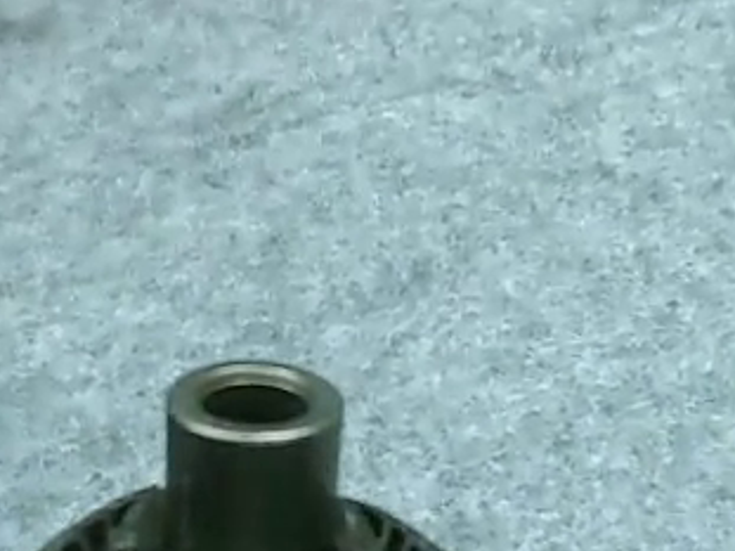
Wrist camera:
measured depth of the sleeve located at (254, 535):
11 centimeters.
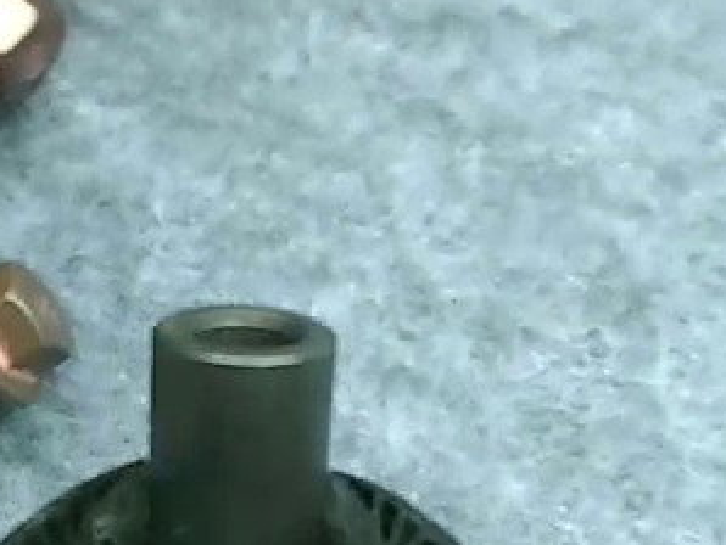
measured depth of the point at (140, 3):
15 centimeters.
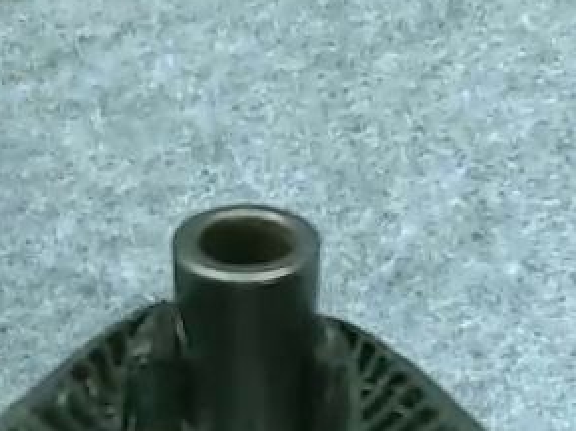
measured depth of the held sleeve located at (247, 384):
11 centimeters.
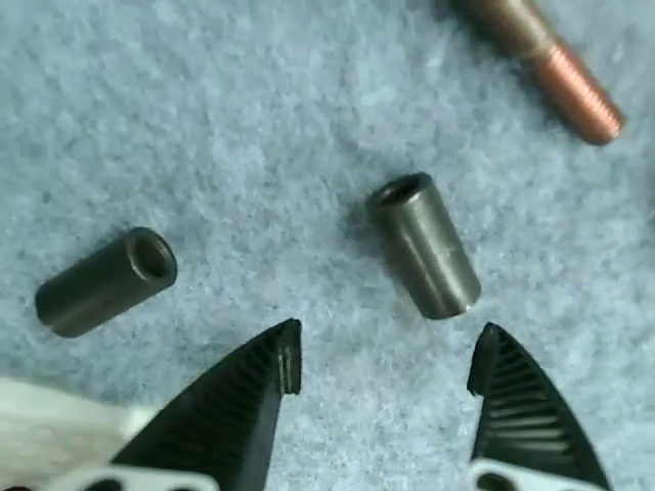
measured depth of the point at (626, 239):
12 centimeters.
